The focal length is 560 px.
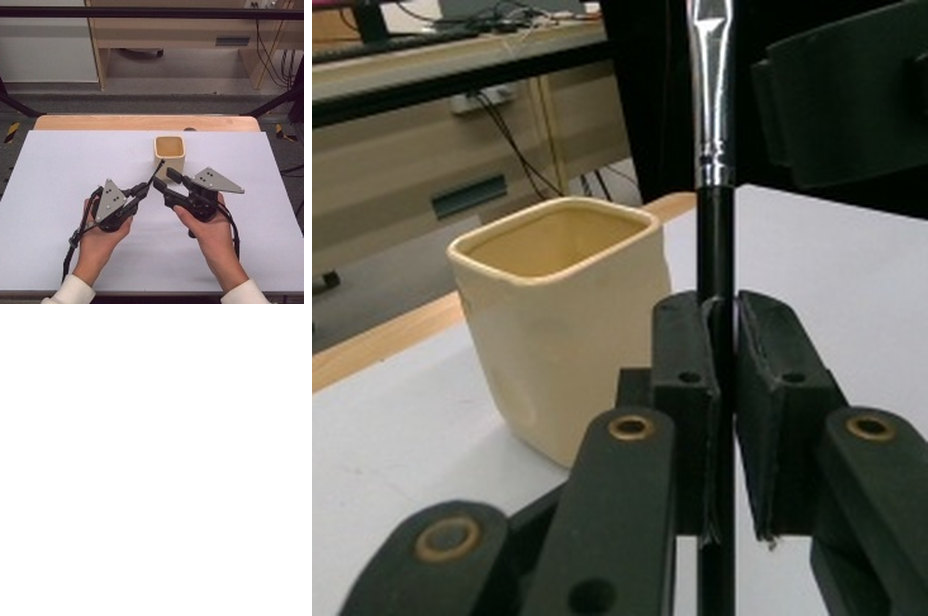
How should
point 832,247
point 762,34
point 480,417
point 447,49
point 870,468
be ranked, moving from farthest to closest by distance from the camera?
point 447,49 > point 762,34 > point 832,247 > point 480,417 > point 870,468

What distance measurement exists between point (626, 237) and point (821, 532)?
0.218m

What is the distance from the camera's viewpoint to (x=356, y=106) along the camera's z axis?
999 mm

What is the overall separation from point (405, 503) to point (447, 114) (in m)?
1.289

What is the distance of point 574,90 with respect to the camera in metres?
1.568

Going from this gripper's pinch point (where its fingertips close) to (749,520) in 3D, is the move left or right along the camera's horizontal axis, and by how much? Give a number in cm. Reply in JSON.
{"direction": "right", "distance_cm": 3.8}

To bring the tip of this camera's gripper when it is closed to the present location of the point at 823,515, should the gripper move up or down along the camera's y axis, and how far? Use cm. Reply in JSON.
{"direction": "down", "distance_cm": 2.0}

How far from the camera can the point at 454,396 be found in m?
0.350

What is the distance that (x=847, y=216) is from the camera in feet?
1.595

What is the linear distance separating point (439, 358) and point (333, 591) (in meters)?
0.172

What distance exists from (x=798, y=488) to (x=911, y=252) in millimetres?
397

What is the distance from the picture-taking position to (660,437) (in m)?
0.068

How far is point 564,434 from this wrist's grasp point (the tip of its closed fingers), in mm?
162

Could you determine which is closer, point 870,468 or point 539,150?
point 870,468

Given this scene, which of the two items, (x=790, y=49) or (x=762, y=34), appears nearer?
(x=790, y=49)

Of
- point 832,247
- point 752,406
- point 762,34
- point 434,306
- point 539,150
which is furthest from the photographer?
point 539,150

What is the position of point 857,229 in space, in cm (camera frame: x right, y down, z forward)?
(20.3, -6.7, 46.2)

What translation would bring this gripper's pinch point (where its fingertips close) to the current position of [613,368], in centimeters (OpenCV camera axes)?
(-2.1, 2.0, 13.8)

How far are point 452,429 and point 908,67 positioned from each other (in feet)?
0.980

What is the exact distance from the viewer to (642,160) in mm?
1494

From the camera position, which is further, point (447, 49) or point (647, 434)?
point (447, 49)

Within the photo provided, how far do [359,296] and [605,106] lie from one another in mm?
1048

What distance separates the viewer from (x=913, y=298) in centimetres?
35.9

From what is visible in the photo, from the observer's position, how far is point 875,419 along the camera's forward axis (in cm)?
7.0

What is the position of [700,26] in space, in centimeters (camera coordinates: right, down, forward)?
(1.4, -4.9, 9.6)

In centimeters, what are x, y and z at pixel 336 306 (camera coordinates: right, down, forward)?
(-93.3, -0.4, 191.0)

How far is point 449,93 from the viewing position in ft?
3.645
